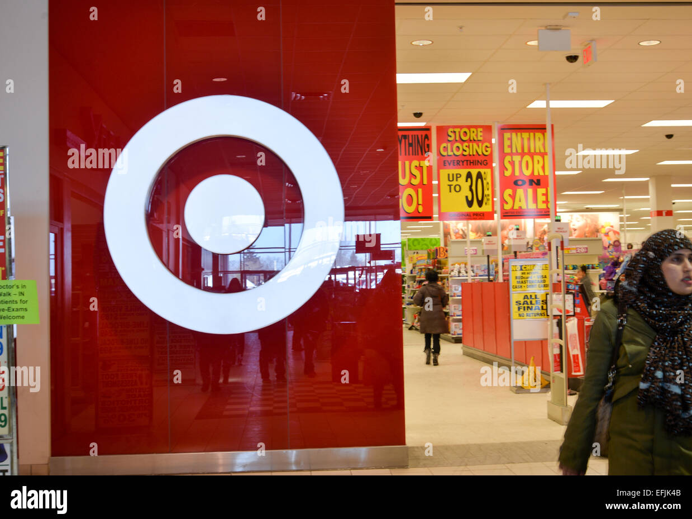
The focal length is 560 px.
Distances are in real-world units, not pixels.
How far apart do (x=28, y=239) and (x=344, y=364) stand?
261 cm

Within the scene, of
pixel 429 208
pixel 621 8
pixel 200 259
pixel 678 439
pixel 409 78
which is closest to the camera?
pixel 678 439

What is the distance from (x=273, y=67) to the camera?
4.43 metres

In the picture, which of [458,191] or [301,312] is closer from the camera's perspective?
[301,312]

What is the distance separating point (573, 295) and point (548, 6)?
3.17 metres

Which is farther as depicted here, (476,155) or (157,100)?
(476,155)

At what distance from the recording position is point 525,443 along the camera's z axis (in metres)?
4.90

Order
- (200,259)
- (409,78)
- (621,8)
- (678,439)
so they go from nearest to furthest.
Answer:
(678,439) < (200,259) < (621,8) < (409,78)

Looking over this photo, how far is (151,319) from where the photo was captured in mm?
4329

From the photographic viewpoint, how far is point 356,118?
175 inches

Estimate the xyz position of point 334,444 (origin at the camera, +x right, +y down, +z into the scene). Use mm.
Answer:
(-90, 1428, 4340)

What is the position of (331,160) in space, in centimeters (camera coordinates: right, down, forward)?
(-11, -78, 440)

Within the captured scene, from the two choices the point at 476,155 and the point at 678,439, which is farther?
the point at 476,155

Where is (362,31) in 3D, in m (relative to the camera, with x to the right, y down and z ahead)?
(0.13, -1.80, 4.43)

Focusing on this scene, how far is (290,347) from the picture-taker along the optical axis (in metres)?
4.38

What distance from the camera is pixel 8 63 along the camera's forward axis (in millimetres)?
4291

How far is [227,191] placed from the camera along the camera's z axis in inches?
171

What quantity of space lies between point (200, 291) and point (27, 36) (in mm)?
2384

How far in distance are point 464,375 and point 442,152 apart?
3485mm

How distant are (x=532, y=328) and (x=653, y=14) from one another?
3.72 meters

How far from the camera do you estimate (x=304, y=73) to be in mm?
4452

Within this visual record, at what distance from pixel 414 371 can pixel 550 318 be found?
135 inches
